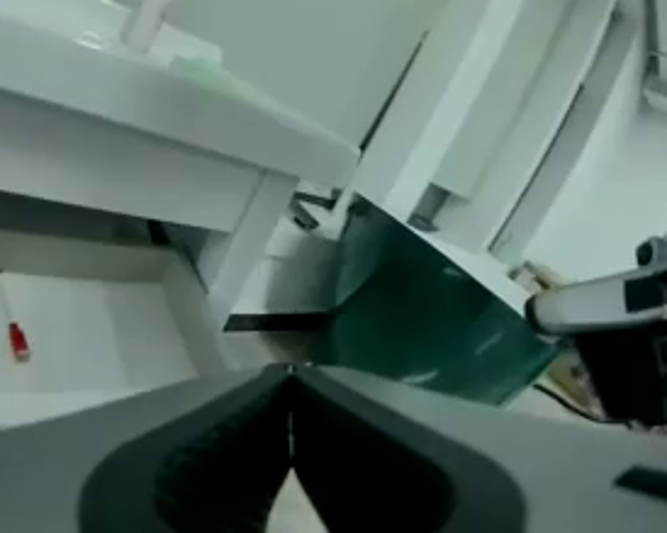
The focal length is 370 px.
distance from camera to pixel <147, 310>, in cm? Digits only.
41.2
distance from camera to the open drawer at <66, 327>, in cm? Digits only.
32.9
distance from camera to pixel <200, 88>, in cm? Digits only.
23.7
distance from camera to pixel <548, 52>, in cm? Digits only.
176.1
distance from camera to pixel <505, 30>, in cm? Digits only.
117.9
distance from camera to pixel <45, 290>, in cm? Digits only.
33.1
